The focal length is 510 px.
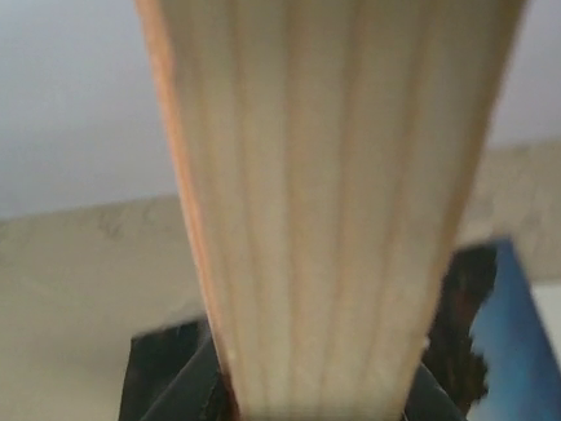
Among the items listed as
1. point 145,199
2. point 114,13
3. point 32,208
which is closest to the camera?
point 114,13

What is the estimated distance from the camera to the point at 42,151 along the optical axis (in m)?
0.619

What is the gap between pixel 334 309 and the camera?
5.6 centimetres

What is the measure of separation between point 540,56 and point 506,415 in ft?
0.903

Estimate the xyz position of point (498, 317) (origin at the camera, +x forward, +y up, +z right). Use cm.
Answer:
(39.8, -8.4, 17.3)

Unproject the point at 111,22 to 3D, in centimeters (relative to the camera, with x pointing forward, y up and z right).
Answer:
(42.7, 16.0, -14.4)

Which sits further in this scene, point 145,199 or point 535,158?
point 145,199

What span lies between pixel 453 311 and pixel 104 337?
0.379 meters

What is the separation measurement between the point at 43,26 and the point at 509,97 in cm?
41.6

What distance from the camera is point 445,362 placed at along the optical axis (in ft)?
1.310

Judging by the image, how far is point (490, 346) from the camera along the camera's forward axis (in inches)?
15.33

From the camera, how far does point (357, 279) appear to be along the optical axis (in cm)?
5.3

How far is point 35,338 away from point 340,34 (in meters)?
0.679

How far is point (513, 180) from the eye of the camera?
45.8 cm

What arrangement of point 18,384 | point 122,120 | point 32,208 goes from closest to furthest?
point 122,120 < point 18,384 < point 32,208

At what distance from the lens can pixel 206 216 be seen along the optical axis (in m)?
0.052

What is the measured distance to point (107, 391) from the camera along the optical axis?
0.536 metres

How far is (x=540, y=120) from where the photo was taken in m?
0.448

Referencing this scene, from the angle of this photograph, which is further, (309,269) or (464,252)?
(464,252)

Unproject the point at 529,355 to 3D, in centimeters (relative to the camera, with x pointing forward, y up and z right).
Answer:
(37.4, -10.8, 18.5)

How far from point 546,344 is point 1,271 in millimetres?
689

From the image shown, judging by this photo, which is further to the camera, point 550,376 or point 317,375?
point 550,376

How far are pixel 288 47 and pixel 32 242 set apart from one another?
0.779 m
